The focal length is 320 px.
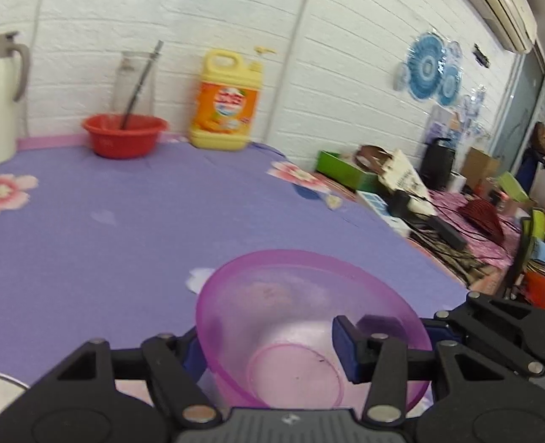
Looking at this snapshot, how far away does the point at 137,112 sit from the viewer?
567mm

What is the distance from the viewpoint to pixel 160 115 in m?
0.719

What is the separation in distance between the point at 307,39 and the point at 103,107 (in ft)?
1.915

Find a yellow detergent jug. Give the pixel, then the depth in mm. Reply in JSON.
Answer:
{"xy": [226, 104], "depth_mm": 682}

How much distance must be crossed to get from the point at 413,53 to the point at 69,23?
45.90 inches

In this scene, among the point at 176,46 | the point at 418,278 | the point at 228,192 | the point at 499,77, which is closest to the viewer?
the point at 418,278

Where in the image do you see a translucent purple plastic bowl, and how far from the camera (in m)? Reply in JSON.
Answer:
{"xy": [284, 303], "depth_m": 0.172}

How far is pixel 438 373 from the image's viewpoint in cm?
7.4

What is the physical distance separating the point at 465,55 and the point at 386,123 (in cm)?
68.6

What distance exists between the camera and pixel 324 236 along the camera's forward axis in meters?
0.461

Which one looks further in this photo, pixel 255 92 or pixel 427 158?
pixel 427 158

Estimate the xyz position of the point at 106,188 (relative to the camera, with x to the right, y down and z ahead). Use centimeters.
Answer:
(-25.9, -5.5, 44.1)

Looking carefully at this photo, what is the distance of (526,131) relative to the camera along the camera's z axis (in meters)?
2.059

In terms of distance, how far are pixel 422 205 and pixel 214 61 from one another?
747mm

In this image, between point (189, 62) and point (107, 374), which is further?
point (189, 62)

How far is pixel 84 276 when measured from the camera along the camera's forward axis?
10.68 inches

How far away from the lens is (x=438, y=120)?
1.341 meters

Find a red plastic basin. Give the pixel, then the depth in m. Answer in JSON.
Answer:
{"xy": [124, 134], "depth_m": 0.511}

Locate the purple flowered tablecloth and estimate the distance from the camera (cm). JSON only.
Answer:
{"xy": [115, 240], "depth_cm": 33.5}

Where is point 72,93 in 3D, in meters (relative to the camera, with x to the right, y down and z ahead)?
(-0.457, -0.298, 0.568)

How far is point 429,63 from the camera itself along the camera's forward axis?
3.627 feet
